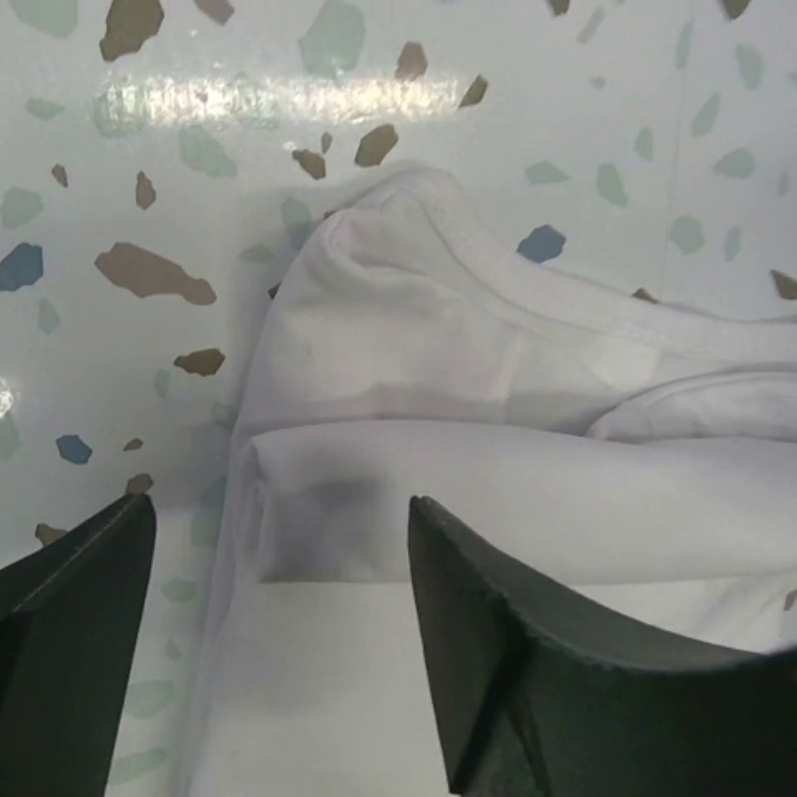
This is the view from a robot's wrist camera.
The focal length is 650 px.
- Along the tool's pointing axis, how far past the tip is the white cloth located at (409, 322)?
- Something like 64 mm.
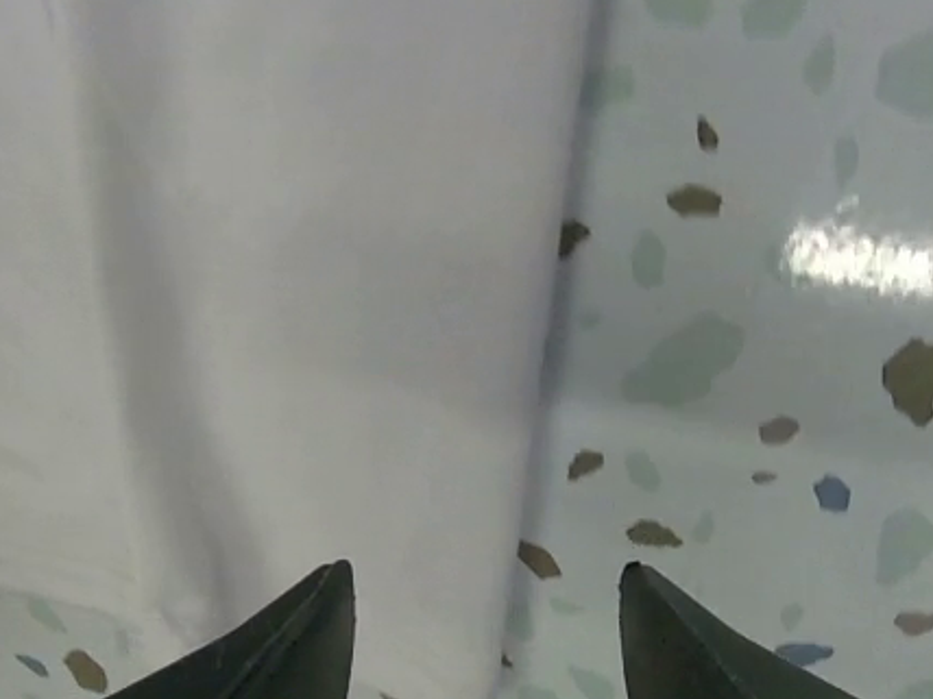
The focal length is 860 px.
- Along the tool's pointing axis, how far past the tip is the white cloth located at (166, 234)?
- Something like 83 mm.
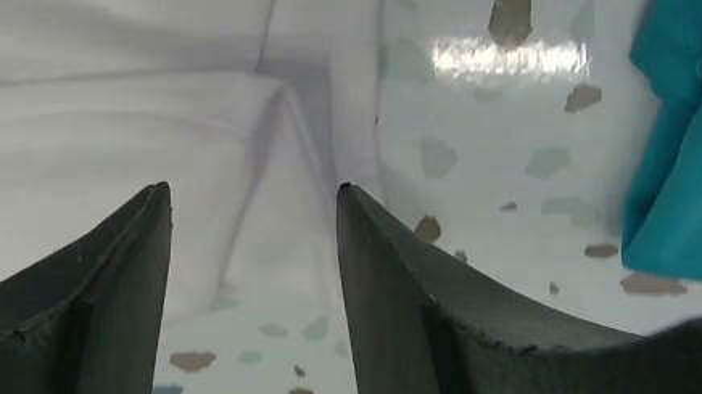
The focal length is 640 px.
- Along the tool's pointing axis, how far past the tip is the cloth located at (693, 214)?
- Something like 13 mm.
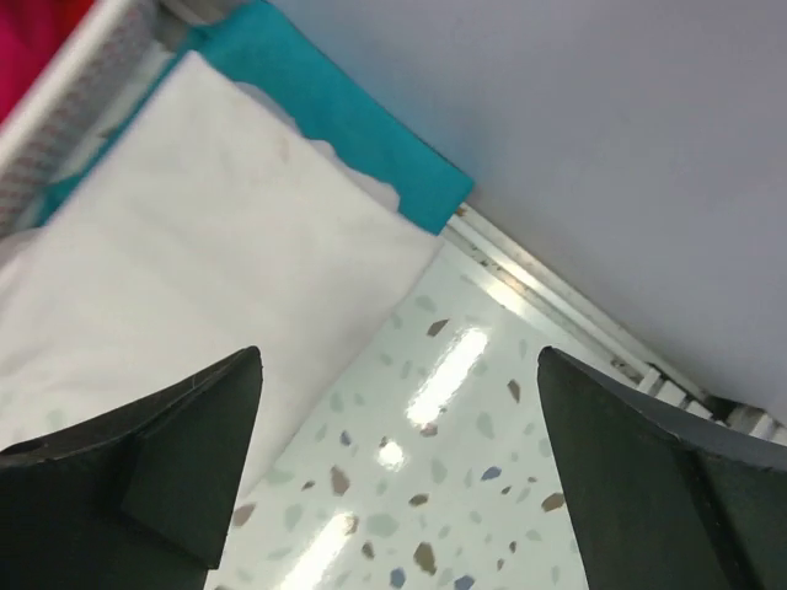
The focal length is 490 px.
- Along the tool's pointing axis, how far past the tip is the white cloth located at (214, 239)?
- Something like 147 mm.
